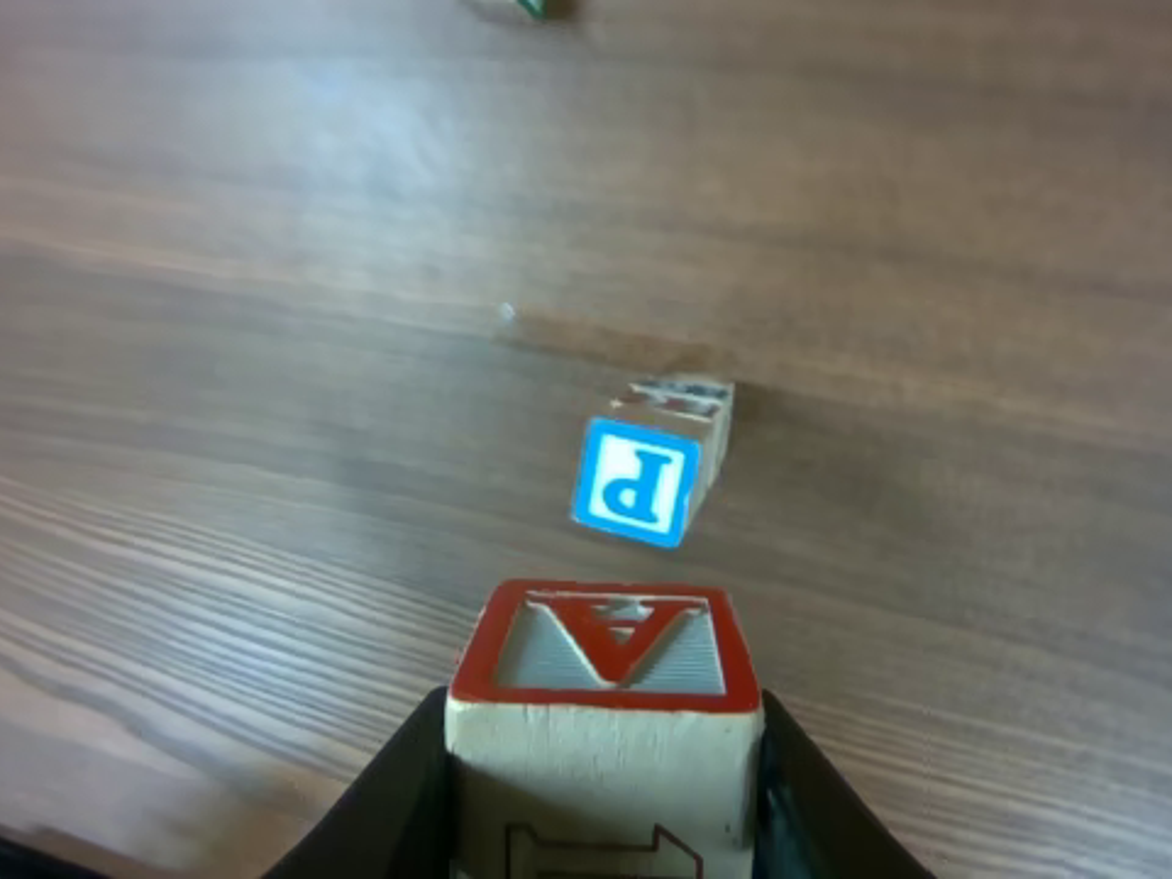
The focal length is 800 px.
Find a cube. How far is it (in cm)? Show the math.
Position in the image: (601, 694)
Edge pixels: (445, 730), (760, 730)
Size in pixels = 760 - 445 = 315 px
Real size ~ 3.0 cm
Distance = focal length * real size / size in pixels = 800 * 3.0 / 315 = 7.6 cm
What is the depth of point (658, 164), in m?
0.307
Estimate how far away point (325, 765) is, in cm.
39.8
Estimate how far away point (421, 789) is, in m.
0.069
